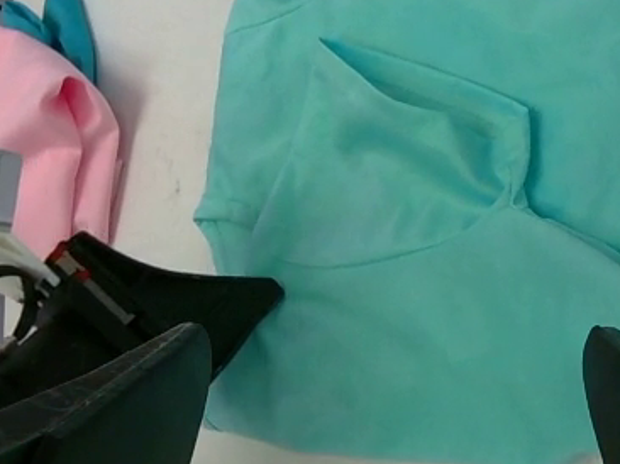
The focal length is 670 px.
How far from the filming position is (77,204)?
23.05 inches

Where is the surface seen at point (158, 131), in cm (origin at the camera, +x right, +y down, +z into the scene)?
(-12.0, -8.1, 55.7)

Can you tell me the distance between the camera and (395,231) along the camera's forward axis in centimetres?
36.9

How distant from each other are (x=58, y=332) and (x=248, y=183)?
0.170 metres

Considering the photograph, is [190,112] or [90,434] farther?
[190,112]

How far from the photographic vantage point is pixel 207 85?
518mm

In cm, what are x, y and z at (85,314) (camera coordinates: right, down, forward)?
(-10.7, 4.0, 33.7)

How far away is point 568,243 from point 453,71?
116 millimetres

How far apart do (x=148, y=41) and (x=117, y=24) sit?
0.058 m

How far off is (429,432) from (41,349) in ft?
0.630

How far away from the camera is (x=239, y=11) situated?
49.2 centimetres

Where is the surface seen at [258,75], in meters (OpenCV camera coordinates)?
(-0.034, -0.107, 0.466)

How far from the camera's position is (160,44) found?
0.568m

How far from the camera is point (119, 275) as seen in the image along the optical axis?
1.156ft

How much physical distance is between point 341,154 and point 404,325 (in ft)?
0.377

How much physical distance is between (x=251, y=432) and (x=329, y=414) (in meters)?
0.074

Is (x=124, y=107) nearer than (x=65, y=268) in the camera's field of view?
No

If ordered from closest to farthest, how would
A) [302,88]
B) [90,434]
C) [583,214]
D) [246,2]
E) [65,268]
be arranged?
[90,434]
[583,214]
[65,268]
[302,88]
[246,2]

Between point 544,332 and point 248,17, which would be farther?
point 248,17

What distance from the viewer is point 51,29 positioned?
2.173 ft

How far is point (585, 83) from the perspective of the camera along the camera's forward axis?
0.303m

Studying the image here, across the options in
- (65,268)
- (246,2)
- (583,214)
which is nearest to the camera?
(583,214)

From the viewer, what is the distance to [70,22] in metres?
0.646
